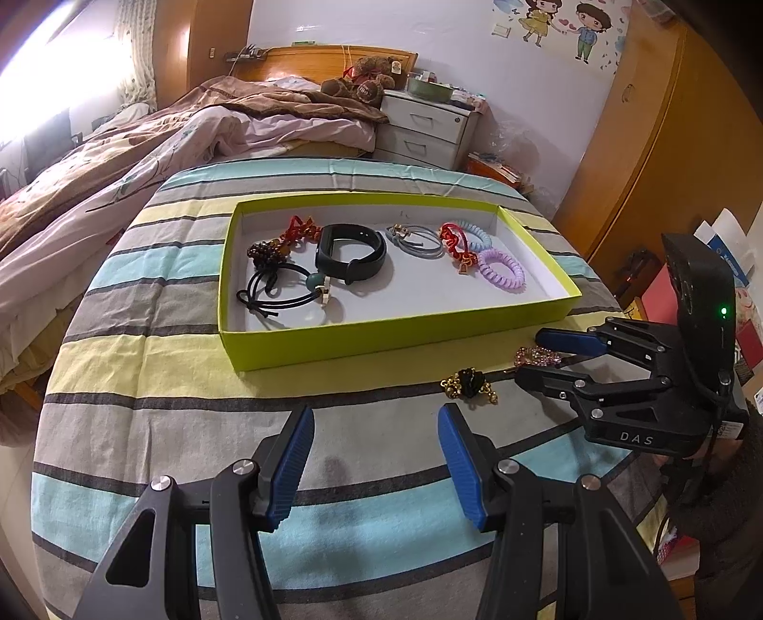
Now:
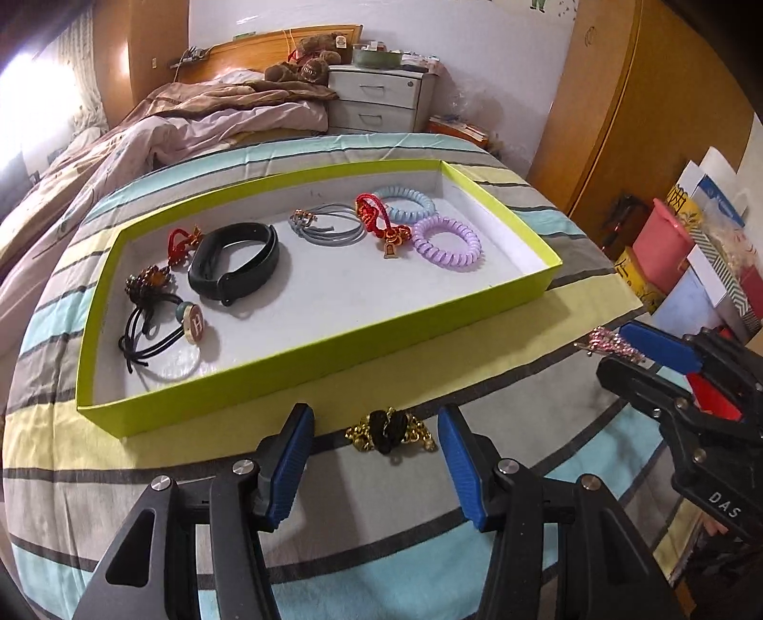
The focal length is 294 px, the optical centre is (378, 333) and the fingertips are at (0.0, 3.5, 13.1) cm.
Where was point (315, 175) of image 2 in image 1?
[405, 199]
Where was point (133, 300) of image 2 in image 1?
[256, 263]
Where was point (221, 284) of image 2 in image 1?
[351, 266]
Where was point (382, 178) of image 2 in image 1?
[453, 212]
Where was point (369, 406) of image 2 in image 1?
[454, 369]
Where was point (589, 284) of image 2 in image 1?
[598, 316]
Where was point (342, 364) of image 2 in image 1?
[440, 337]
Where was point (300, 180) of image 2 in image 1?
[393, 201]
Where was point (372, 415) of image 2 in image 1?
[460, 372]
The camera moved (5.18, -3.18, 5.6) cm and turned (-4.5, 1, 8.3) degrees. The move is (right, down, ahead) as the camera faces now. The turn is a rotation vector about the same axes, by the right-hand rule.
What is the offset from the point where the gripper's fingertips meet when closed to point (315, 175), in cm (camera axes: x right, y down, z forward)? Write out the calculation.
In image 1: (405, 199)
Lens distortion: too large to triangulate
Depth ≈ 20.0 cm
Right of the camera ≈ -4.9 cm
Down from the camera ≈ -12.3 cm
Offset = (right, down, depth) - fingertips = (-4.9, -12.3, 20.0) - (0.0, 3.5, 13.1) = (-4.9, -15.8, 6.9) cm
Between the fingers? no
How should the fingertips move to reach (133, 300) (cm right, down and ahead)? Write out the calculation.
In image 1: (256, 263)
Lens distortion: too large to triangulate
Depth ≈ 13.2 cm
Right of the camera ≈ -15.0 cm
Down from the camera ≈ -2.1 cm
Offset = (right, down, depth) - fingertips = (-15.0, -2.1, 13.2) - (0.0, 3.5, 13.1) = (-15.0, -5.6, 0.1) cm
Between the fingers? no
